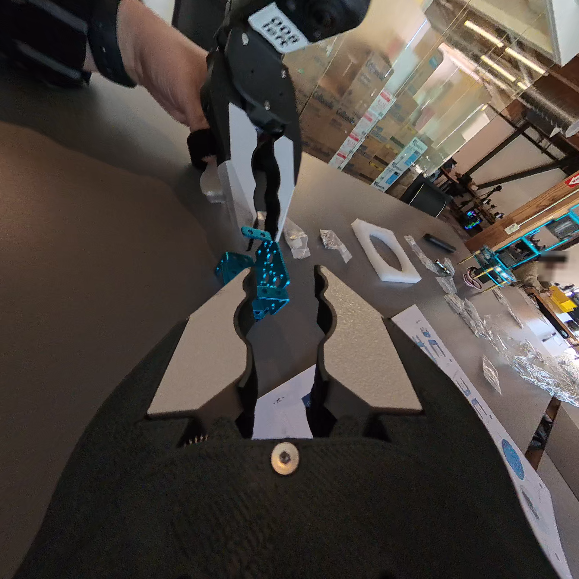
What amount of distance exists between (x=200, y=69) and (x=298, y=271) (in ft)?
0.637

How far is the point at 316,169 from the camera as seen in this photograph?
47.5cm

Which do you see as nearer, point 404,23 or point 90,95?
point 90,95

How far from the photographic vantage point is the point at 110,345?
141 mm

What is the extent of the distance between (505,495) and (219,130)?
0.211 meters

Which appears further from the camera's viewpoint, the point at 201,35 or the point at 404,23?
the point at 404,23

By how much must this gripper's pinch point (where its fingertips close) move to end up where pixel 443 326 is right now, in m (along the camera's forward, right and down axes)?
(0.256, 0.261, 0.076)

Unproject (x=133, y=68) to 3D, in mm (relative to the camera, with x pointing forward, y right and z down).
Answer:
(213, -137, -193)

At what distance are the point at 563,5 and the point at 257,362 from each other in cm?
437.2

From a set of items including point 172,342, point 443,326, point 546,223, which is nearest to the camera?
point 172,342

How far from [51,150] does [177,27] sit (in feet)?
6.944

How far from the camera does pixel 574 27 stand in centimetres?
252.2

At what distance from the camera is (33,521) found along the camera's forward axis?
0.096 meters

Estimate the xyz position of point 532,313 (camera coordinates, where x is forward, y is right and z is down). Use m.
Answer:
(2.528, 2.524, 0.253)

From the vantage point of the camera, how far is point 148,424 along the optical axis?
0.060m

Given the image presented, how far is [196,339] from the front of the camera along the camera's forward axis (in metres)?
0.084

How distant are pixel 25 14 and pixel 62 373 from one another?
0.267m

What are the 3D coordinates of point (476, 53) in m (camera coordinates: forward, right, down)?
(2.632, 2.027, -2.553)

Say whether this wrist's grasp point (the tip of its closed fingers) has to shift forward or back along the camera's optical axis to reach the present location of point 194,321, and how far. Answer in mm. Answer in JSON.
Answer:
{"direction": "back", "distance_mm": 60}

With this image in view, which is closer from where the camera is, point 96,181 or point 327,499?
point 327,499

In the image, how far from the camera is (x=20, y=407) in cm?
10.9

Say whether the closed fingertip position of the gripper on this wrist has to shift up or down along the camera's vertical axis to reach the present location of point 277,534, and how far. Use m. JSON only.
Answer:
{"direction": "down", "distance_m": 0.054}

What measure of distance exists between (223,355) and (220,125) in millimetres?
162

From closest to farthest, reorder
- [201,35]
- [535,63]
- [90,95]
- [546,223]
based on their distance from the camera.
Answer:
[90,95]
[546,223]
[201,35]
[535,63]

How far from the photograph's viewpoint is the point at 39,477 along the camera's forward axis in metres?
0.102

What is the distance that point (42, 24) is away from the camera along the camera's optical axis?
7.37 inches

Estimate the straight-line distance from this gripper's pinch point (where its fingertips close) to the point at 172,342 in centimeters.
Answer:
8.6
